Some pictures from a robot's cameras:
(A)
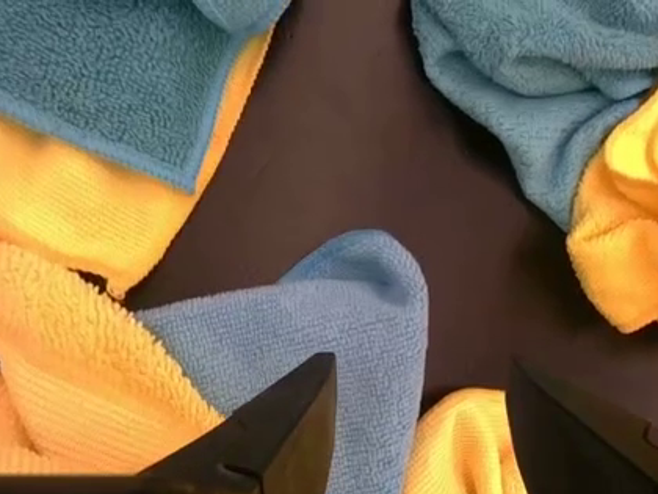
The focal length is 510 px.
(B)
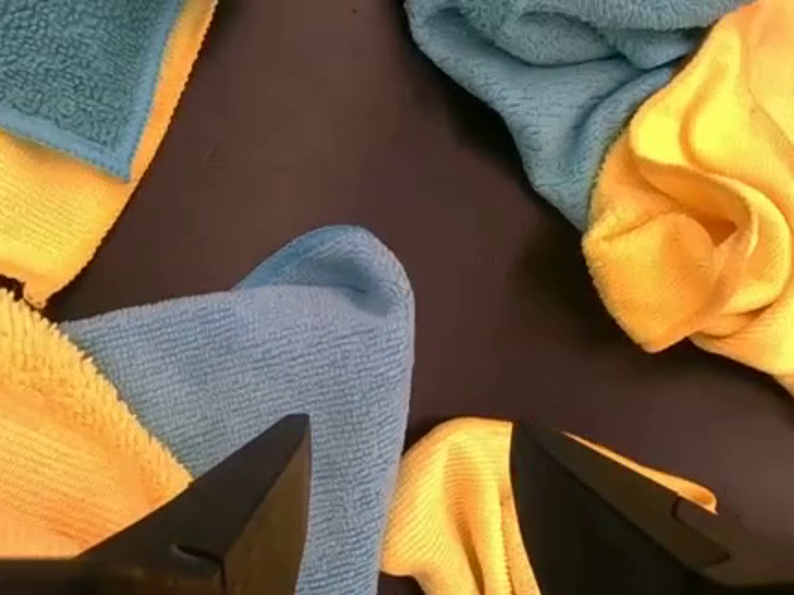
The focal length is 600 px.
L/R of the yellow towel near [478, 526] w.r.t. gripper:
right
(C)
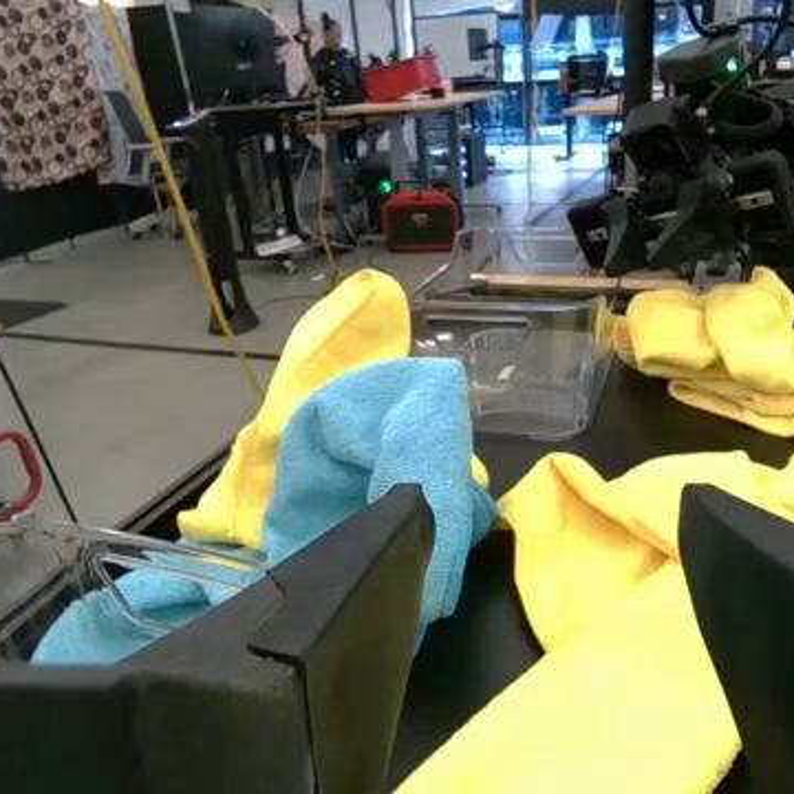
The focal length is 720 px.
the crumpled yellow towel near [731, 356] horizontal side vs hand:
right
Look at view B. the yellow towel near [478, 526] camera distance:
0.193 m
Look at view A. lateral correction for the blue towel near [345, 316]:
0.022 m to the left
